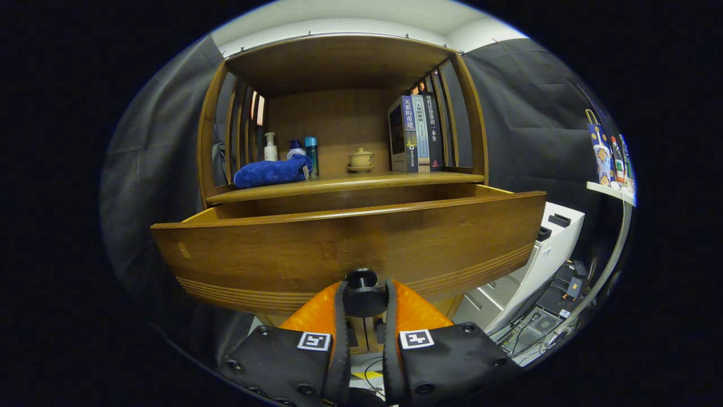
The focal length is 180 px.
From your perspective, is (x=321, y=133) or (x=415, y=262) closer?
(x=415, y=262)

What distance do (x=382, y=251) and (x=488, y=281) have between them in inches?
6.17

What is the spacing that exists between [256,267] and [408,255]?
5.32 inches

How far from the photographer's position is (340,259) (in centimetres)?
14.5

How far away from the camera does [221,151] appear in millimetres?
853

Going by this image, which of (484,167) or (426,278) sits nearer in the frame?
(426,278)

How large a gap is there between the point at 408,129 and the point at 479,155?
0.20 meters

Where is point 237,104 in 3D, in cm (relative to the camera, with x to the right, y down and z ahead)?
(-34.7, -32.9, 32.0)

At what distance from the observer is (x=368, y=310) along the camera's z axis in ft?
0.39

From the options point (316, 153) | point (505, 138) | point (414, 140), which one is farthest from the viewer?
point (505, 138)

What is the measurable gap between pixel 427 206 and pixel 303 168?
14.74 inches

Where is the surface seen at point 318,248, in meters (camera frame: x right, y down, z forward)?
(-0.038, 0.033, 0.139)

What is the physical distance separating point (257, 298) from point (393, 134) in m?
0.59

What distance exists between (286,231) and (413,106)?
1.556ft

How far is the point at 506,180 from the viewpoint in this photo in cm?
96.0

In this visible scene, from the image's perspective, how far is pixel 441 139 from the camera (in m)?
0.44

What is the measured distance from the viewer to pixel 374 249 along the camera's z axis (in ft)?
0.48

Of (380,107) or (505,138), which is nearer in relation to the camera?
(380,107)

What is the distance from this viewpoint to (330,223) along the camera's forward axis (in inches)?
5.33

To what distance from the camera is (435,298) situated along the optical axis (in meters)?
0.17

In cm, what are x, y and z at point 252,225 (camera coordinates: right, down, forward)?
(-8.9, 1.3, 12.6)

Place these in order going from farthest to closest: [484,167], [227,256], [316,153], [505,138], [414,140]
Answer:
1. [505,138]
2. [316,153]
3. [414,140]
4. [484,167]
5. [227,256]

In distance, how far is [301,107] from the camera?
1.777ft
